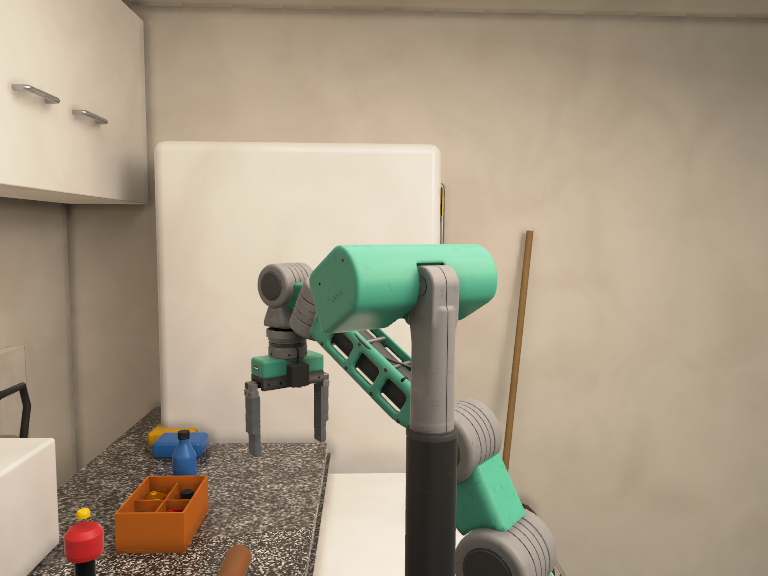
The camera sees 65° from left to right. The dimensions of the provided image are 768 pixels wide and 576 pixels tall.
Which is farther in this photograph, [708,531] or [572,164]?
[708,531]

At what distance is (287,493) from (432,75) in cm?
173.8

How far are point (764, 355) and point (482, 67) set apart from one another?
1.771 m

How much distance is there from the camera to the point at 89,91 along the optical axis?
6.497 ft

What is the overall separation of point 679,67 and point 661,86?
0.355 feet

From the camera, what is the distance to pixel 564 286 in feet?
8.612

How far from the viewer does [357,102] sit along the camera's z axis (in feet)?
8.283

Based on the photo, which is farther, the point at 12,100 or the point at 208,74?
the point at 208,74

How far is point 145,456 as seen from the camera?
6.666 feet

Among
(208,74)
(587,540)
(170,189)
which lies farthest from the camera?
(587,540)

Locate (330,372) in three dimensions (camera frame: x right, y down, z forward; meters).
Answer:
(-0.190, 0.301, 2.156)

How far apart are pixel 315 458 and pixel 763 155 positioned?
225.7 cm

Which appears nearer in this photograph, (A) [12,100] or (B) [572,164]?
(A) [12,100]

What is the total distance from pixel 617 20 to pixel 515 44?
0.440 meters

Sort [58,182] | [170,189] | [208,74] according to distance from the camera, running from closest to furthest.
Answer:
[58,182] < [170,189] < [208,74]

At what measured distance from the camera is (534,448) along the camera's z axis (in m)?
2.686

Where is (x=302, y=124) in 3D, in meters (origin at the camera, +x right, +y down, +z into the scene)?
(-0.340, -0.681, 2.525)

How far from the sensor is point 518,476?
2695mm

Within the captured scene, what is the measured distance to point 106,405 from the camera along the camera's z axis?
2602mm

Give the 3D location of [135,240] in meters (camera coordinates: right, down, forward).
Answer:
(-1.043, -0.199, 2.544)

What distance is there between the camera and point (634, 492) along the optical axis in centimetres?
272.0

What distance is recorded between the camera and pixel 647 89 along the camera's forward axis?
256.1 cm

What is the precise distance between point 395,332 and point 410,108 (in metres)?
0.989
